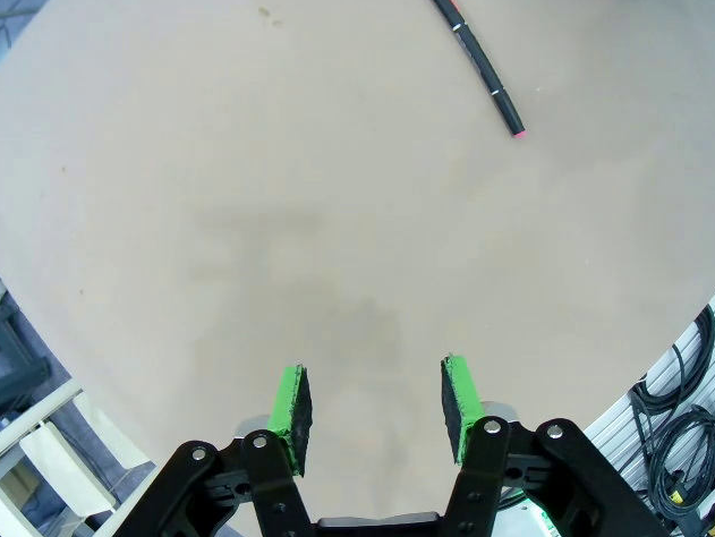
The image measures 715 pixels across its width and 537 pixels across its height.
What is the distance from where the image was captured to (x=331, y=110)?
25.5 centimetres

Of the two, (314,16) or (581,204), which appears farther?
(581,204)

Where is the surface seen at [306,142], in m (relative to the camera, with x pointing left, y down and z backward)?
(0.033, -0.083, -0.259)

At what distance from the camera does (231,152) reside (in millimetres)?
259

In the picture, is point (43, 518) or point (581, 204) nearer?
point (581, 204)

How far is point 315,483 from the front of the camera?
316 millimetres

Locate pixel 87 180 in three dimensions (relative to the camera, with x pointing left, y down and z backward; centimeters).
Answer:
(20.3, -6.7, -25.7)

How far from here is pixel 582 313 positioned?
29.1 centimetres

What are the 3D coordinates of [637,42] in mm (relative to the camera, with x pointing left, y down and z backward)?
(-231, -188, -245)

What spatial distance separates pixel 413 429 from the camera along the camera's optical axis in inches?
12.08

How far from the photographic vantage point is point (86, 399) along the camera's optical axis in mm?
1160

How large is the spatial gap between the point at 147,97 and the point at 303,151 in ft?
0.400

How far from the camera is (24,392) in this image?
3.610 feet

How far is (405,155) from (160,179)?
17.0cm

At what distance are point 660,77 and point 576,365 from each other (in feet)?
0.845

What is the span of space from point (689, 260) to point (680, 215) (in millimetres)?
44

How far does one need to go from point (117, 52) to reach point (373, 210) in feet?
0.746

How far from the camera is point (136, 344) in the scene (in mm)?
285

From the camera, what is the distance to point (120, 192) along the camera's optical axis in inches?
10.26

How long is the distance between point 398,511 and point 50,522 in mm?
2181

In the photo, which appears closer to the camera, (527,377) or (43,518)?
(527,377)
